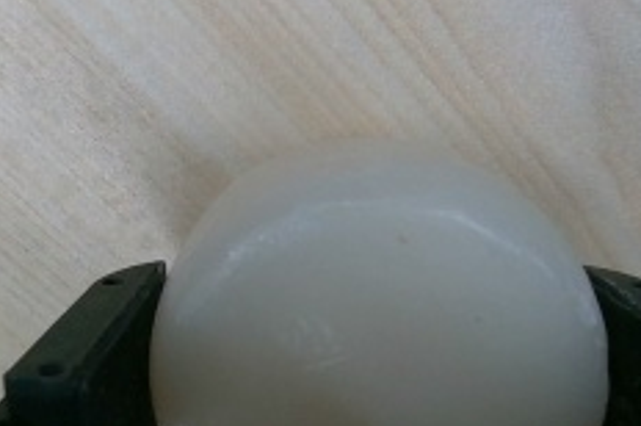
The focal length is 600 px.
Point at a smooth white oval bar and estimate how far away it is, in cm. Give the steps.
Position in the image: (379, 341)
Edges: (153, 359), (603, 359)
Apparent span = 603 - 153 = 450 px
Actual span ~ 5.8 cm
Distance = focal length * actual span / apparent span = 600 * 5.8 / 450 = 7.7 cm
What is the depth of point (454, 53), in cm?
10.7
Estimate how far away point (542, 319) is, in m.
0.072
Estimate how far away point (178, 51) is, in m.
0.107
